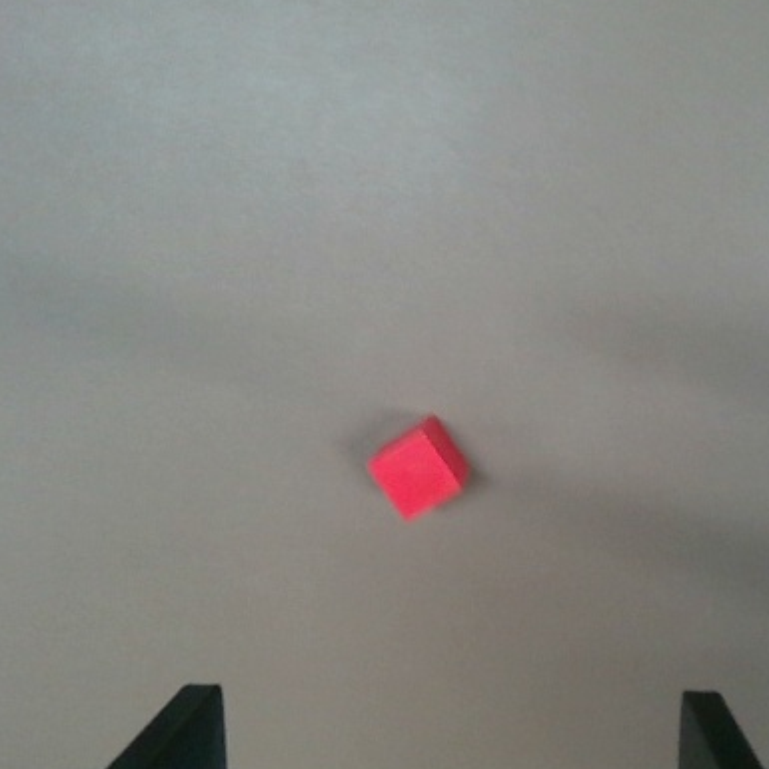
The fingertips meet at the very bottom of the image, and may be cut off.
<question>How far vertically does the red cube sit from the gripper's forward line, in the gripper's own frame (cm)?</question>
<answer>3 up</answer>
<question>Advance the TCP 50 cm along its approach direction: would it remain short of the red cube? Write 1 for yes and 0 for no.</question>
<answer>0</answer>
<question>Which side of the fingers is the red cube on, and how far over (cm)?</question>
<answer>3 left</answer>
